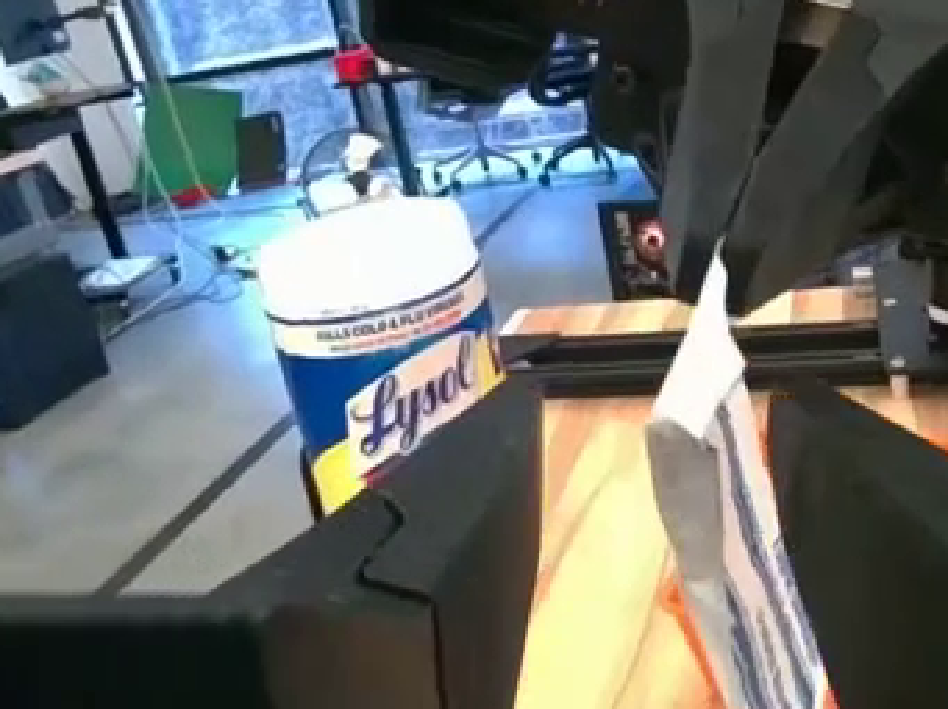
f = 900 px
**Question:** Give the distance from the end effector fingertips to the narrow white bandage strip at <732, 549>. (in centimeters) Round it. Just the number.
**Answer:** 2

